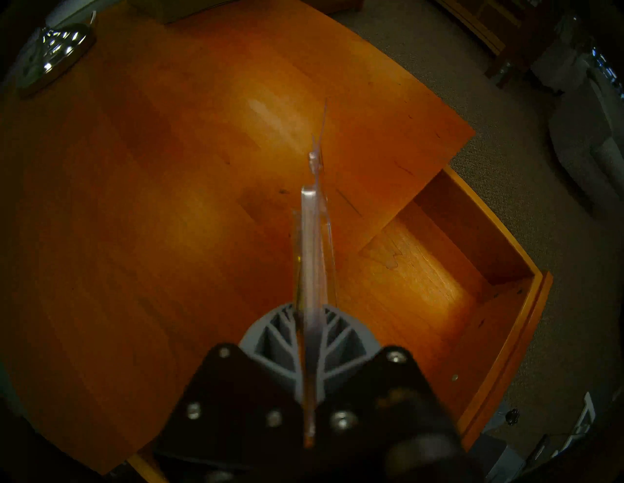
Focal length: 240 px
**Out of the drawer at pixel <448, 269> and the spot at pixel <498, 380>, which is closer in? Tell me briefly.**
The nearer one is the spot at pixel <498, 380>.

**What's the length of the vector from the drawer at pixel <448, 269> to the orange-brown tabletop at pixel <151, 202>? Tell me briefly.**
Close to 35.9 cm.

**Work out how far the spot at pixel <379, 274> is from the camera's viewpoint. Tell me briefly.**
Roughly 30.1 cm.

**Along the viewing direction, how far away is the spot at pixel <243, 218>? Tell me briefly.**
Its depth is about 18.5 cm.

**Is the camera more than 25 cm away from the orange-brown tabletop at pixel <151, 202>? (Y/N)**
N.

